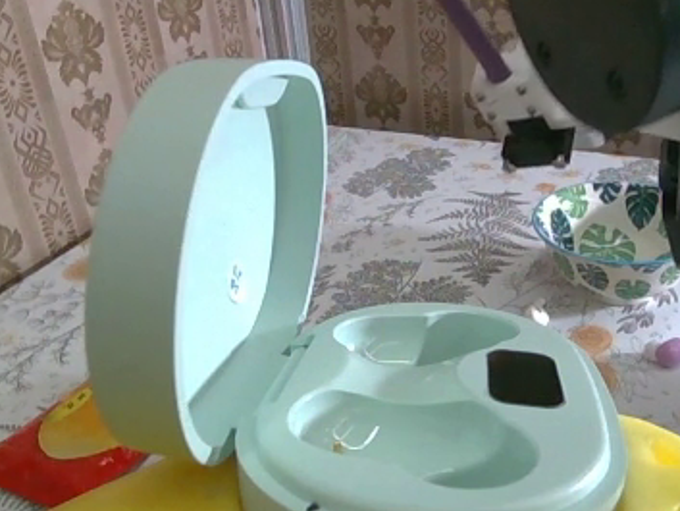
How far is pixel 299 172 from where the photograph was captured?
104mm

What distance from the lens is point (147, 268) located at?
0.196 ft

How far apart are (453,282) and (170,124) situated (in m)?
0.507

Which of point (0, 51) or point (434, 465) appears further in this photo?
point (0, 51)

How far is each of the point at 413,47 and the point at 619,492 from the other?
0.817 m

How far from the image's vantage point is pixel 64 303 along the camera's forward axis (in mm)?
597

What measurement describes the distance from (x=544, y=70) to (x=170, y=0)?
0.658 meters

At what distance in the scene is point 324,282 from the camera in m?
0.581

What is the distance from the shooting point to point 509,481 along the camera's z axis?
0.068 metres

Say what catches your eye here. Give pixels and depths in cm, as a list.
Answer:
- open mint-green charging case [445, 456]: 7.2 cm

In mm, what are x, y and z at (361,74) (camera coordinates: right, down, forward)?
(26, -217, 889)

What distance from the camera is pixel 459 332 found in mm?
98

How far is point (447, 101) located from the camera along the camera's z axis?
0.851m

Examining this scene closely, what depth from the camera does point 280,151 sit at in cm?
10.1

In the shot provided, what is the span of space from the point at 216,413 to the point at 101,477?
36.8 cm

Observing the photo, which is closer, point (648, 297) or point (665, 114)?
point (665, 114)

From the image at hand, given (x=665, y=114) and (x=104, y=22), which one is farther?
(x=104, y=22)

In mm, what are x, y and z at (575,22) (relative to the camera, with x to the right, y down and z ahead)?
(48, -48, 147)
